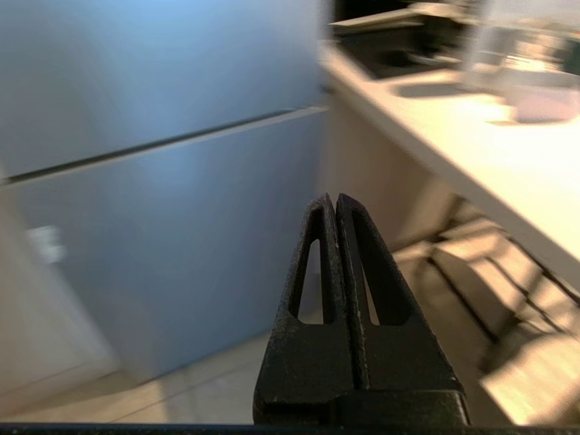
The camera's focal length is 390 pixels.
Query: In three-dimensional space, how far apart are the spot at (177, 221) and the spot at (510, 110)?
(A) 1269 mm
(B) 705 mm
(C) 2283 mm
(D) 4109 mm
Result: (B) 705 mm
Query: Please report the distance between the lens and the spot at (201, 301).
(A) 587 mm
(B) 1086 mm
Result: (B) 1086 mm
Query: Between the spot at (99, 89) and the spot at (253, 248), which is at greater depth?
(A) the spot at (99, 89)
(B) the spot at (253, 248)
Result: (B) the spot at (253, 248)
